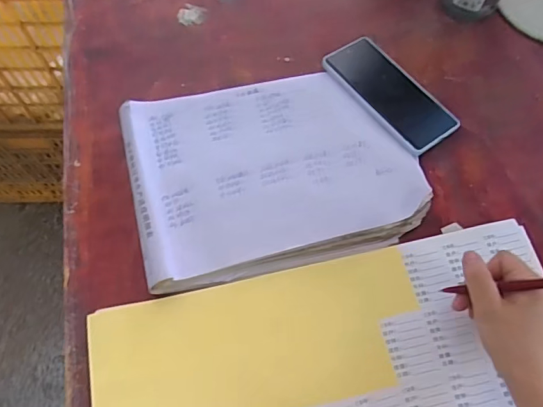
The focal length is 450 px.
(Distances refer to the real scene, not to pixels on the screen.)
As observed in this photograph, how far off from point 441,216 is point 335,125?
152mm

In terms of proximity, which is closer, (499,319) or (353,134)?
(499,319)

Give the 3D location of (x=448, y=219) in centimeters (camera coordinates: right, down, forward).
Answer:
(18.8, 1.7, 48.9)

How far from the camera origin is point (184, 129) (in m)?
0.505

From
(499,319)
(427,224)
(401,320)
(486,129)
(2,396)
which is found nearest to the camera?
(499,319)

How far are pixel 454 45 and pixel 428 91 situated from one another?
0.099 m

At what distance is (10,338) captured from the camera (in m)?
1.183

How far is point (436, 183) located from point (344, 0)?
283 mm

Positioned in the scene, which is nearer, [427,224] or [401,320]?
[401,320]

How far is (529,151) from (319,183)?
25.9 centimetres

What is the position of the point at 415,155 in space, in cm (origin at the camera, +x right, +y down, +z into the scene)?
(15.8, -5.3, 50.1)

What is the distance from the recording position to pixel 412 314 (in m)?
0.443

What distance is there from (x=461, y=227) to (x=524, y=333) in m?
0.143

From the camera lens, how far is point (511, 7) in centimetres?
61.4

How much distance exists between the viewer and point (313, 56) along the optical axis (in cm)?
57.4

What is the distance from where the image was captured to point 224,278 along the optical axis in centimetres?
45.3

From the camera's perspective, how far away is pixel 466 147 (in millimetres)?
531

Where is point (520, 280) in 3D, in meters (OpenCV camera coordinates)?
(0.208, 0.065, 0.385)

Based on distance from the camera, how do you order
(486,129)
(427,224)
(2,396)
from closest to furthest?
(427,224) → (486,129) → (2,396)

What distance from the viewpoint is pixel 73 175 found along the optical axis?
1.634 ft

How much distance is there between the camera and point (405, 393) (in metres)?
0.417

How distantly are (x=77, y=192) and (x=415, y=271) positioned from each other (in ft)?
1.204

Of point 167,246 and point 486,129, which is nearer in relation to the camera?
point 167,246
